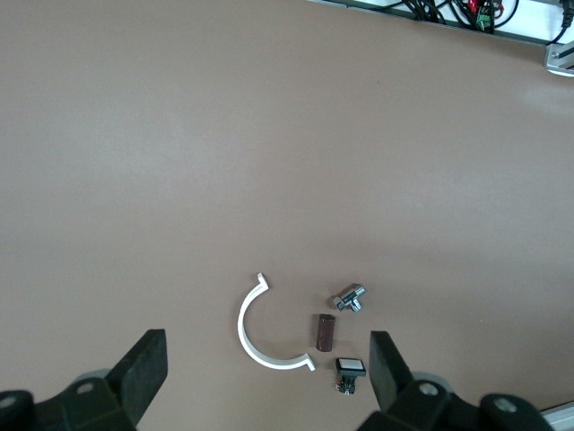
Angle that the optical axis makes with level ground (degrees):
85°
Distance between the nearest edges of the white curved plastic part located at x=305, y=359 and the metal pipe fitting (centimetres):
9 cm
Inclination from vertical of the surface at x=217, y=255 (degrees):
90°
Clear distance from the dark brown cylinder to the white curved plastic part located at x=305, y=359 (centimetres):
2 cm
